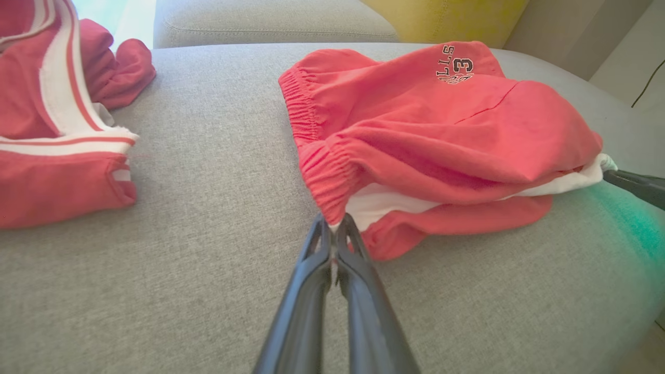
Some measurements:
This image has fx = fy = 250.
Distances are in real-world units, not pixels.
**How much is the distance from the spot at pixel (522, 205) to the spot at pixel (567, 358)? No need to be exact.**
It's about 10 cm.

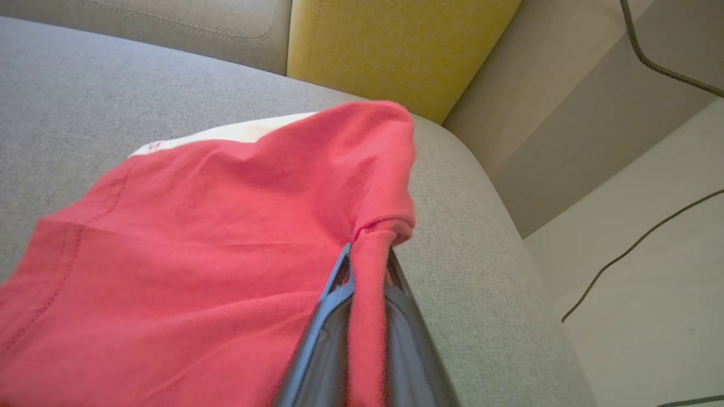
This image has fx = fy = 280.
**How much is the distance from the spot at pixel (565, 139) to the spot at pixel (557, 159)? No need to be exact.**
It's about 4 cm.

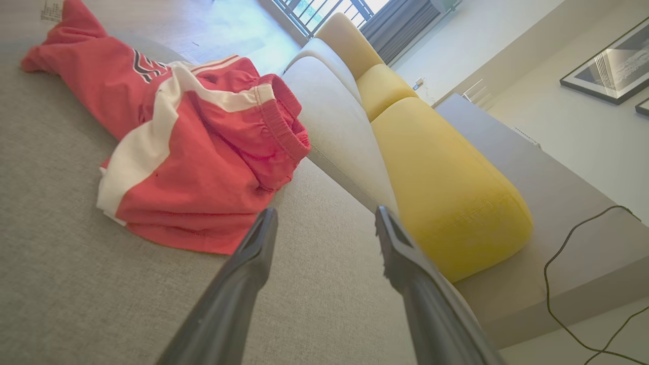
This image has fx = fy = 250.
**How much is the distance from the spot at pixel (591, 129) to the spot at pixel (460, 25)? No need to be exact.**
It's about 191 cm.

